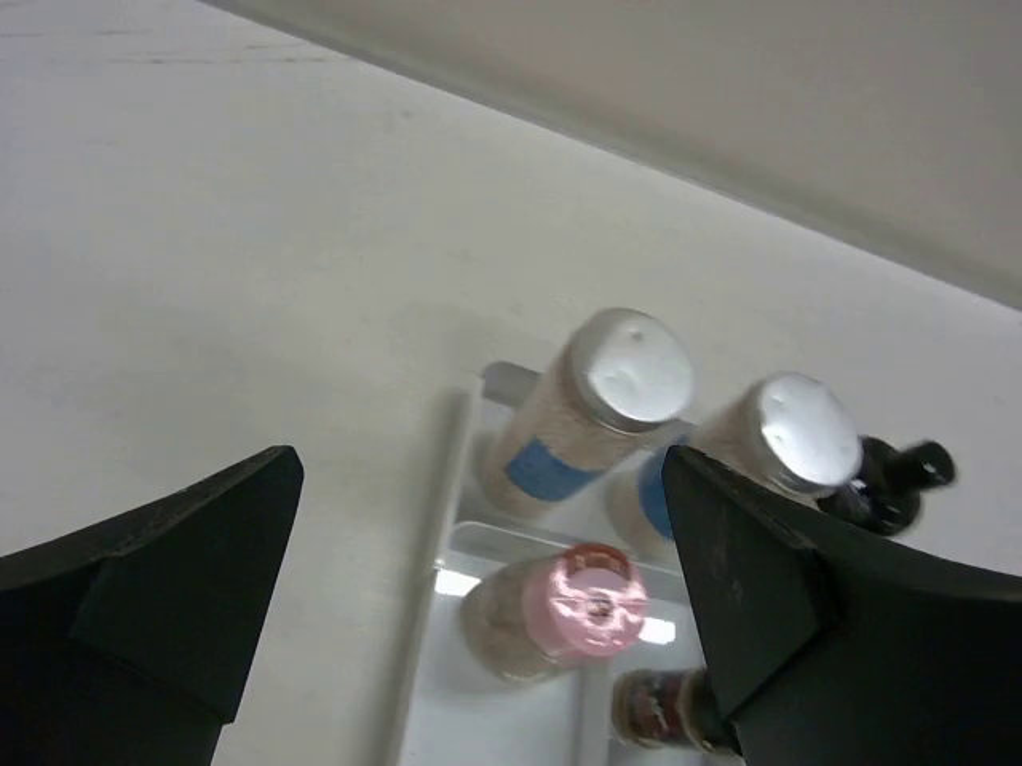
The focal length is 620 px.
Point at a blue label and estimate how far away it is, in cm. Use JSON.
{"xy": [537, 471], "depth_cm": 32.4}
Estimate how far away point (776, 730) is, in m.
0.090
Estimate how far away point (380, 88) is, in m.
0.523
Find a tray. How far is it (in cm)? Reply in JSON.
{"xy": [459, 717], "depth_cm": 32.2}
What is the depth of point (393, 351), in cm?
41.1
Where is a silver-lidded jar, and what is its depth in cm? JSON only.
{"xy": [615, 383], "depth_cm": 26.3}
